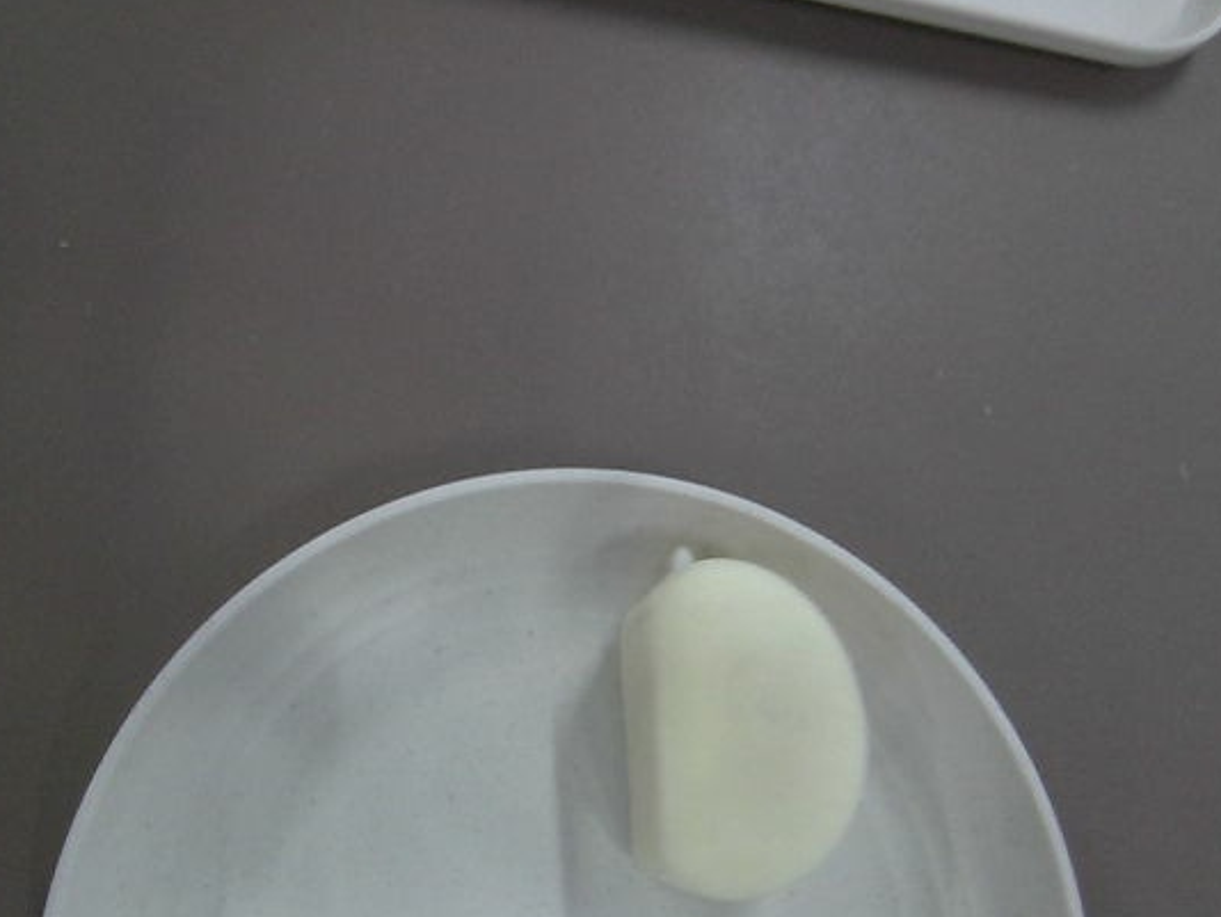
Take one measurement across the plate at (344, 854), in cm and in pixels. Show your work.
Physical size: about 18.0 cm
Opposite edges: (99, 769), (1032, 769)
Size in pixels = 1032 - 99 = 933 px
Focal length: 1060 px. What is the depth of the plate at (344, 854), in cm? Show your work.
Depth = focal length * physical size / size in pixels = 1060 * 18.0 / 933 = 20.5 cm
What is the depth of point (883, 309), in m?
0.265
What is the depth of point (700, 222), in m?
0.265
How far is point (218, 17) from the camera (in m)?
0.263
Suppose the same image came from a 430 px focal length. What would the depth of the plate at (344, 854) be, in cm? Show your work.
Depth = focal length * physical size / size in pixels = 430 * 18.0 / 933 = 8.3 cm
